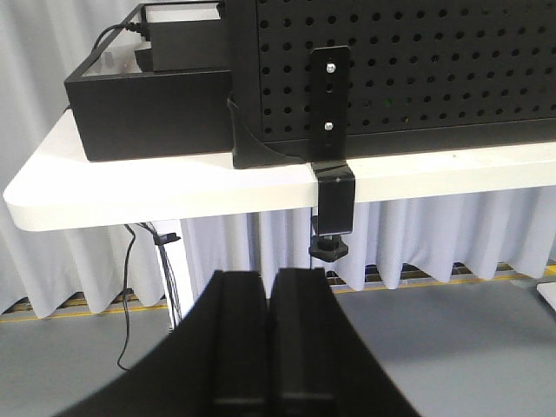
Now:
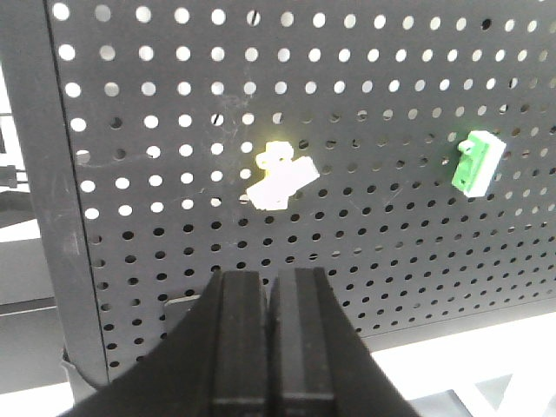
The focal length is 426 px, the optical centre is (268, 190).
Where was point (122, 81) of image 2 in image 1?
out of view
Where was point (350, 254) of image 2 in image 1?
[478, 13]
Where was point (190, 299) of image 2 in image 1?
[332, 44]
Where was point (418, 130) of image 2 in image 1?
out of view
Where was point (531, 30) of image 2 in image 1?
out of view
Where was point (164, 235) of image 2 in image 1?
out of view
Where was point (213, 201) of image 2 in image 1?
out of view
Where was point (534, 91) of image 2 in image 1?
out of view
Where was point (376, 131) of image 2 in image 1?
out of view
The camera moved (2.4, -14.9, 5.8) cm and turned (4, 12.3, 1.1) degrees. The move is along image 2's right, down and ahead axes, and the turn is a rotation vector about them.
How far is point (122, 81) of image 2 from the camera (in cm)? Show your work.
Same point in image 1: out of view, so can't triangulate
Depth ≈ 19.5 cm
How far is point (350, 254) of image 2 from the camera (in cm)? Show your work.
Same point in image 1: (478, 13)
Lens distortion: small
With the camera's turn undone = (478, 13) rotated by (-4, -12.3, -1.1) degrees = (367, 56)
Disparity in y = 56 - 254 = -198 px
Pixels from centre = 56 - 190 = -134 px
Depth = (focal length × move down - pixels from centre × move ahead) / disparity = (426 × (-14.9) - (-134) × 5.8) / (-198) = (-6347.4 - (-777.2)) / (-198) = -5570.2 / (-198) = 28.1 cm
